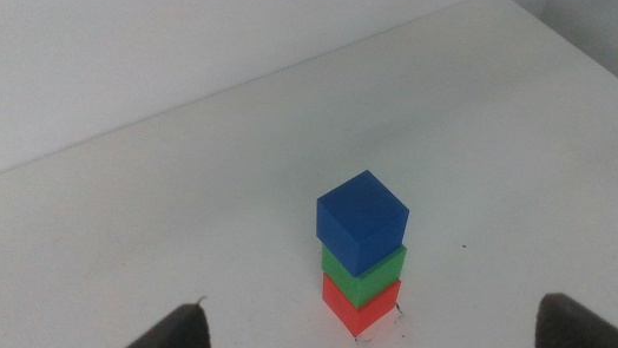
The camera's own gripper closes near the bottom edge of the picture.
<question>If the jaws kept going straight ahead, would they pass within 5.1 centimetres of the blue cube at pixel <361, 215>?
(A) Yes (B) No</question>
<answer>B</answer>
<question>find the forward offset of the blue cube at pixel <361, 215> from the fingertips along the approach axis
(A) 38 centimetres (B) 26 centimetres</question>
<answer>B</answer>
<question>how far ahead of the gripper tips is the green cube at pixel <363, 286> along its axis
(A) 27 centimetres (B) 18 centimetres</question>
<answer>A</answer>
